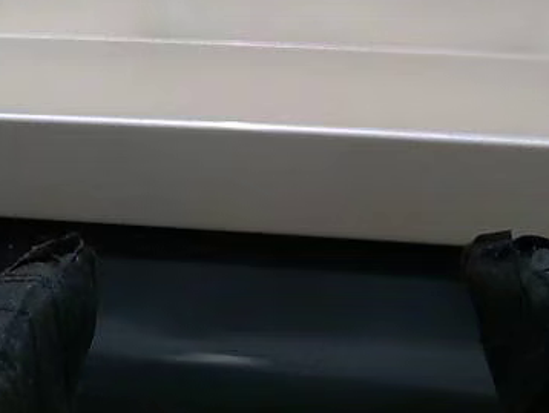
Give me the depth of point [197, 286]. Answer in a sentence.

Judging by eye, point [197, 286] is 147 mm from the camera.

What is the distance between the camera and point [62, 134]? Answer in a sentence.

The range from the camera to point [62, 134] is 136 mm.

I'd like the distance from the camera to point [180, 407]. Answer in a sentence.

Along the camera's viewing axis, point [180, 407] is 134 mm out.

